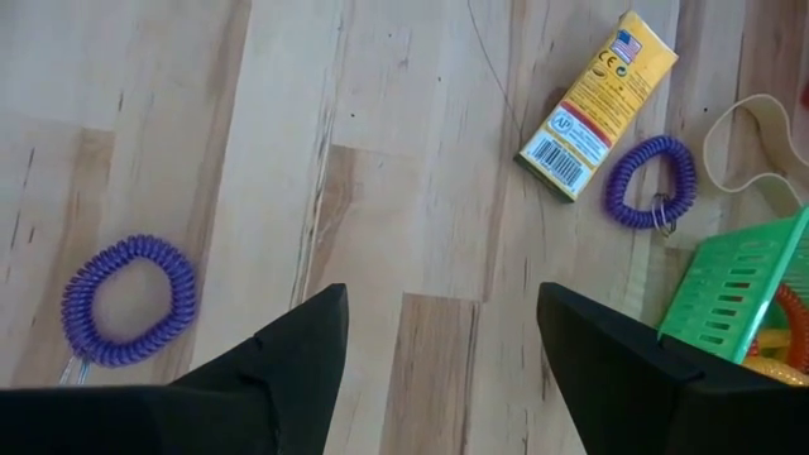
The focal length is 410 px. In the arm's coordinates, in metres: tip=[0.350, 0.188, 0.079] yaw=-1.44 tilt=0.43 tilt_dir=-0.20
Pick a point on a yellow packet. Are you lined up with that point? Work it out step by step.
Yellow packet: pixel (563, 156)
Spot straight below the gripper: (408, 275)
Offset right in the picture ≈ 0.074 m
Offset up in the picture ≈ 0.057 m
Picture right, in the arm's axes = (cos(yaw), sin(yaw)) = (cos(-1.44), sin(-1.44)) = (0.130, -0.991)
Picture up, in the arm's axes = (-sin(yaw), cos(yaw)) = (0.991, 0.130)
Move = offset right × picture right + offset up × picture up = 0.074 × (0.130, -0.991) + 0.057 × (0.991, 0.130) = (0.066, -0.066) m
Target = tip + move = (0.350, 0.188) + (0.066, -0.066) = (0.416, 0.122) m
Distance to move = √(0.066² + (-0.066)²) = 0.093 m
Lined up (within 0.02 m)? 0.093 ≥ 0.02, so no
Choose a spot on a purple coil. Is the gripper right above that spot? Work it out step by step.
Purple coil: pixel (114, 354)
Spot straight below the gripper: (408, 275)
Offset right in the picture ≈ -0.121 m
Offset up in the picture ≈ -0.030 m
Picture right, in the arm's axes = (cos(yaw), sin(yaw)) = (cos(-1.44), sin(-1.44)) = (0.130, -0.991)
Picture up, in the arm's axes = (-sin(yaw), cos(yaw)) = (0.991, 0.130)
Move = offset right × picture right + offset up × picture up = -0.121 × (0.130, -0.991) + (-0.030) × (0.991, 0.130) = (-0.045, 0.116) m
Target = tip + move = (0.350, 0.188) + (-0.045, 0.116) = (0.305, 0.304) m
Distance to move = √((-0.045)² + 0.116²) = 0.124 m
Lined up (within 0.02 m)? 0.124 ≥ 0.02, so no
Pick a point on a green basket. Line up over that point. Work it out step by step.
Green basket: pixel (748, 259)
Spot straight below the gripper: (408, 275)
Offset right in the picture ≈ 0.154 m
Offset up in the picture ≈ 0.007 m
Picture right, in the arm's axes = (cos(yaw), sin(yaw)) = (cos(-1.44), sin(-1.44)) = (0.130, -0.991)
Picture up, in the arm's axes = (-sin(yaw), cos(yaw)) = (0.991, 0.130)
Move = offset right × picture right + offset up × picture up = 0.154 × (0.130, -0.991) + 0.007 × (0.991, 0.130) = (0.027, -0.152) m
Target = tip + move = (0.350, 0.188) + (0.027, -0.152) = (0.377, 0.036) m
Distance to move = √(0.027² + (-0.152)²) = 0.154 m
Lined up before moving (within 0.02 m)? 0.154 ≥ 0.02, so no
